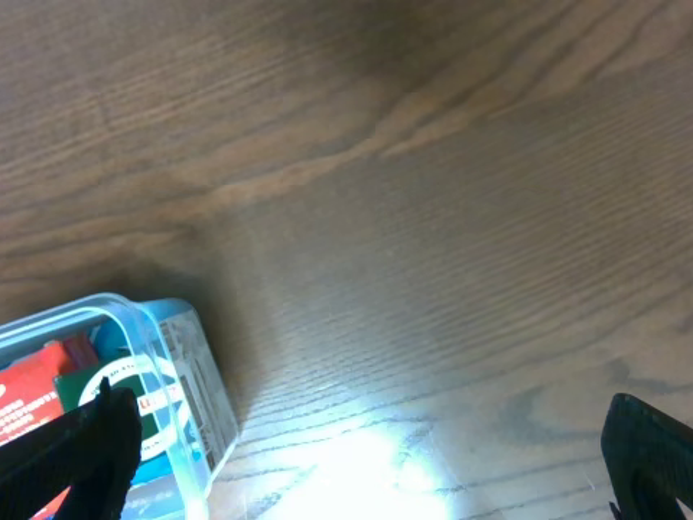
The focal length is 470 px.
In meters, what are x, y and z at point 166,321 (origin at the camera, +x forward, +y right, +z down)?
(0.270, -0.101, 0.035)

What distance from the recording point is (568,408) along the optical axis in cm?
30.6

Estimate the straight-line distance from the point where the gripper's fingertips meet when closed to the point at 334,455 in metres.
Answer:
0.249

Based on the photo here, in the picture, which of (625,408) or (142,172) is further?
(142,172)

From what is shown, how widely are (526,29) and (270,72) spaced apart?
0.173 m

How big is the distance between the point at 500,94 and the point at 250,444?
0.958 ft

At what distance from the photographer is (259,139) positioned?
0.321 meters

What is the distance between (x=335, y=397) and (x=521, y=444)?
5.11 inches

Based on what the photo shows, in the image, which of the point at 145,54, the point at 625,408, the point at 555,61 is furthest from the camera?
the point at 145,54

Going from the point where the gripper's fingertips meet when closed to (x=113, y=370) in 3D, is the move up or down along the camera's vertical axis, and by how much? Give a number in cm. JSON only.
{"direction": "down", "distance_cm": 2.4}

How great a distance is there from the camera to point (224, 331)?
327mm

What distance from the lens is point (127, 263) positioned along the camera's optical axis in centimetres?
33.2

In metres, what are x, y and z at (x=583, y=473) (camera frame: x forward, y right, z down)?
(0.306, 0.160, 0.144)

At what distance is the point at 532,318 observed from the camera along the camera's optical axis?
12.09 inches

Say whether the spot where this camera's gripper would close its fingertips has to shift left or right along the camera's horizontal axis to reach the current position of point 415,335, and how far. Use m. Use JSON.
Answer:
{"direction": "right", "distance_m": 0.042}

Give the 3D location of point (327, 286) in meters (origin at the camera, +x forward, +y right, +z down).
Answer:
(0.320, -0.013, 0.018)

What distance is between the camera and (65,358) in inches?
10.60

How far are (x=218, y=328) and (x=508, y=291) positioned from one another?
0.199m

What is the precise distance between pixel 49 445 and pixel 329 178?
26.1 centimetres

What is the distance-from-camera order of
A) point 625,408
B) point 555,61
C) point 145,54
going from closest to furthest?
point 625,408 < point 555,61 < point 145,54

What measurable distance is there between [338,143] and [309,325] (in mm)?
125

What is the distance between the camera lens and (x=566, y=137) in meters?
0.302

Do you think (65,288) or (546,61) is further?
(65,288)

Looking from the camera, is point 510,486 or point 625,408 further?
point 510,486

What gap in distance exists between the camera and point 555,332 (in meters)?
0.306

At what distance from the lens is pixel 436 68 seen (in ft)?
1.012

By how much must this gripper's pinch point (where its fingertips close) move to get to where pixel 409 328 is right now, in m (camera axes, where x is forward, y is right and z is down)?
(0.220, 0.038, 0.012)
